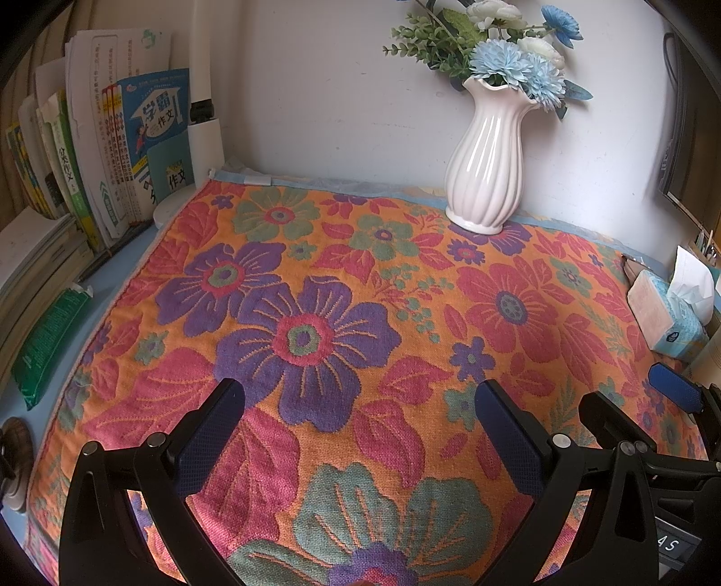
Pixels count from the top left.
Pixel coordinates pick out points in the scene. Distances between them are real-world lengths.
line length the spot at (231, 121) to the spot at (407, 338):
16 inches.
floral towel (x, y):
(342, 316)
